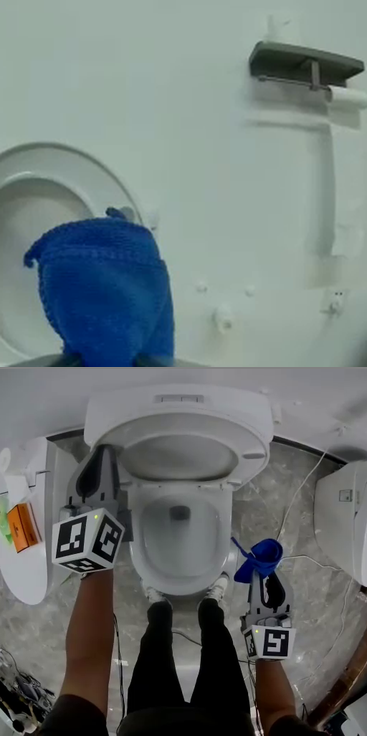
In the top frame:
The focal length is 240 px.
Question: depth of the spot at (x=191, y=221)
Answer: 65.2 centimetres

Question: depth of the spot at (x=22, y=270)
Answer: 28.7 centimetres

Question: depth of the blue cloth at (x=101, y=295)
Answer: 9.1 centimetres

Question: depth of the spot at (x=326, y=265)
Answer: 64.8 centimetres

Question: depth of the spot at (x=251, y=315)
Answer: 65.2 centimetres

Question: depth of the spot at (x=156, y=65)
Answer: 65.0 centimetres

